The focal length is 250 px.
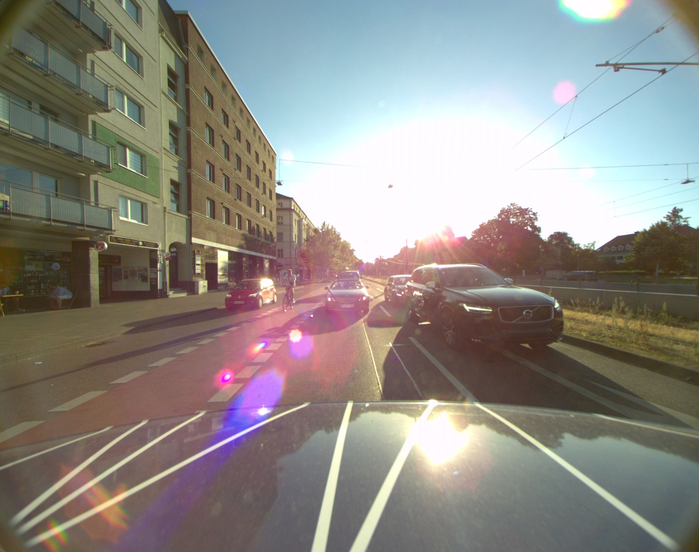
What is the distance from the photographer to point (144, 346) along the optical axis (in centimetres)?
634

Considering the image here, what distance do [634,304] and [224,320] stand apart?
1430cm

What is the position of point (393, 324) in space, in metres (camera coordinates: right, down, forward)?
(1.39, 1.50, 8.07)

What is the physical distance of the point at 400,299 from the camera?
1086 centimetres

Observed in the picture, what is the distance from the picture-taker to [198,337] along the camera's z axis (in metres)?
7.18

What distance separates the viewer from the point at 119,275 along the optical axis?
15.5 meters

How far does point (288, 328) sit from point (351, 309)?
2720 mm

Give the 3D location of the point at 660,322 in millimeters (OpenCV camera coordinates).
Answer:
(8595, 1204, 6819)

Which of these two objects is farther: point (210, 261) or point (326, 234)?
point (326, 234)

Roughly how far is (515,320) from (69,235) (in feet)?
52.9

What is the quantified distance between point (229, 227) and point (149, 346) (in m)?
19.9

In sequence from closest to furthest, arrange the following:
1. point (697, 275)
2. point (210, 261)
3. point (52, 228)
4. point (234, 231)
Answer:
point (697, 275) → point (52, 228) → point (210, 261) → point (234, 231)

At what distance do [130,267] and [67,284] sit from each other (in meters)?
3.03

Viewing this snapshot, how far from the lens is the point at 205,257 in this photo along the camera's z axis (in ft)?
66.0

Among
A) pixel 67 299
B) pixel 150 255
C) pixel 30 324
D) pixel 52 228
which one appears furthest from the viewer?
pixel 150 255

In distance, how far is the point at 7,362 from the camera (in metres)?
4.98

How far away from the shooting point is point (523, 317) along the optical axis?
4061 mm

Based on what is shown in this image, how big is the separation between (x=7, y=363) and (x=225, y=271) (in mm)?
19060

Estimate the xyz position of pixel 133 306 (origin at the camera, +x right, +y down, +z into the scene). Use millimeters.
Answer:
(-11471, 1446, 12979)

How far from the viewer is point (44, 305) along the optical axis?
11.7 metres

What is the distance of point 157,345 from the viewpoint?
6.46 metres

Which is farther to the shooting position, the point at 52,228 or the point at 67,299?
the point at 67,299

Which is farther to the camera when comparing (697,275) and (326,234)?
(326,234)
